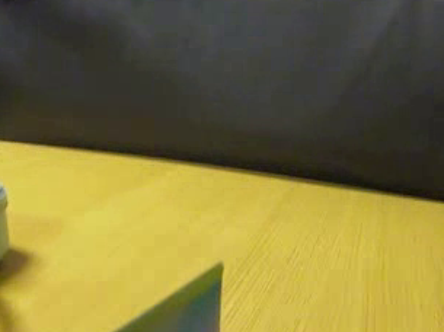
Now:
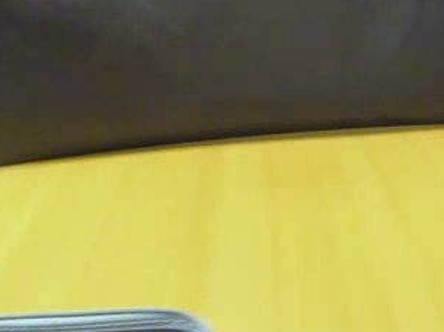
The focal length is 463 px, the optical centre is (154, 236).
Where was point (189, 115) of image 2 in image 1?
[154, 127]
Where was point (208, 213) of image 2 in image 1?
[114, 189]
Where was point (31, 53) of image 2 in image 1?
[56, 52]
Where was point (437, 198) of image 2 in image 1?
[310, 222]
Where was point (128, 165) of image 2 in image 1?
[97, 156]
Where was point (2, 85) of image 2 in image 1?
[31, 72]
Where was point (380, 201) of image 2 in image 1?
[253, 212]
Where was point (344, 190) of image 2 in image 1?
[232, 200]
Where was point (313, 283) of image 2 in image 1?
[131, 236]
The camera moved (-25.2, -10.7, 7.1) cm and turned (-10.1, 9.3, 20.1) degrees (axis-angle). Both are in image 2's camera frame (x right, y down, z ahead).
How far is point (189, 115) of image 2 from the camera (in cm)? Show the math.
Match in image 1: (154, 127)
Lens distortion: too large to triangulate
Estimated depth ≈ 60.5 cm
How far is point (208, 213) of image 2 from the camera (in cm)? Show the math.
Match in image 1: (114, 189)
Lens distortion: too large to triangulate
Estimated depth ≈ 51.3 cm
